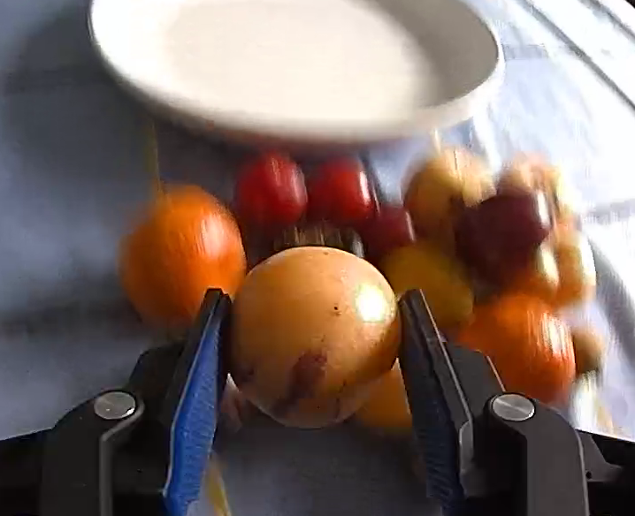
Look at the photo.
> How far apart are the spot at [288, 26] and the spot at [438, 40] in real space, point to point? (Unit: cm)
approx. 10.4 cm
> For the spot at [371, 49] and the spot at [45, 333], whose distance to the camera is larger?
the spot at [371, 49]
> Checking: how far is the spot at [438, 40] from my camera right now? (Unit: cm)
approx. 34.4 cm
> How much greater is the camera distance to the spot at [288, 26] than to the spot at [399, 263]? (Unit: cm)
approx. 14.3 cm
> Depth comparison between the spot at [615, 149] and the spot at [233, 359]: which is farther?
the spot at [615, 149]
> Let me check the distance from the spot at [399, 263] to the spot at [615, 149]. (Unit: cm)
approx. 22.0 cm
